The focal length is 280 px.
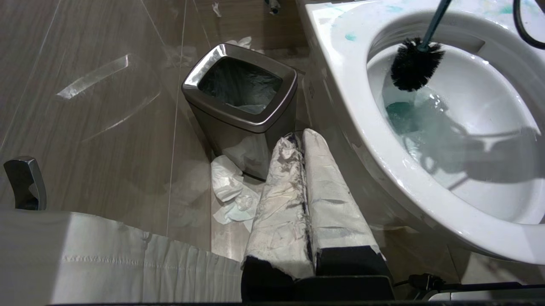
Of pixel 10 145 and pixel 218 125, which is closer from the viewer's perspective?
pixel 10 145

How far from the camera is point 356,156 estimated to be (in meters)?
0.419

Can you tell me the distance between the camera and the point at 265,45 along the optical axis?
1.067 m

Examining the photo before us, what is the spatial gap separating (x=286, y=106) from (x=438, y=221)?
0.365 metres

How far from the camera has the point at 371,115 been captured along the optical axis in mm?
406

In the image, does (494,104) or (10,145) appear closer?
(10,145)

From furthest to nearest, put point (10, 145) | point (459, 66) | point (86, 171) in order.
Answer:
point (459, 66) > point (86, 171) > point (10, 145)

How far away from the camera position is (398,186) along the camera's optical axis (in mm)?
356

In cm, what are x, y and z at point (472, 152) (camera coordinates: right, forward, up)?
(37.8, 52.9, 0.4)

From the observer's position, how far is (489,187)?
0.472 m

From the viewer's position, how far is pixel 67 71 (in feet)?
0.894

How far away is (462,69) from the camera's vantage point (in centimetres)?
55.3

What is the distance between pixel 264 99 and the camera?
72.1 centimetres

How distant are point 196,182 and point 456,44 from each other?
2.038 feet

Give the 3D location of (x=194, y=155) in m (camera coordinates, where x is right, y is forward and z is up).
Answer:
(-0.196, 0.684, -0.001)

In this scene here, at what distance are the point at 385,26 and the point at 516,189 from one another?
346mm

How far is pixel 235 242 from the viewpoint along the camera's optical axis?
0.712 meters

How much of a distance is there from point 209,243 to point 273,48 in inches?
29.89

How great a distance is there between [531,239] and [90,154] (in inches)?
19.99

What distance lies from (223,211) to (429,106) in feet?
1.841

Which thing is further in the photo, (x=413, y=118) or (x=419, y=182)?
(x=413, y=118)

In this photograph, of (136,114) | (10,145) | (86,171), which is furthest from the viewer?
(136,114)

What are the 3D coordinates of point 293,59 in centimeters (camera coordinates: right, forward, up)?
(7.1, 107.0, 36.8)
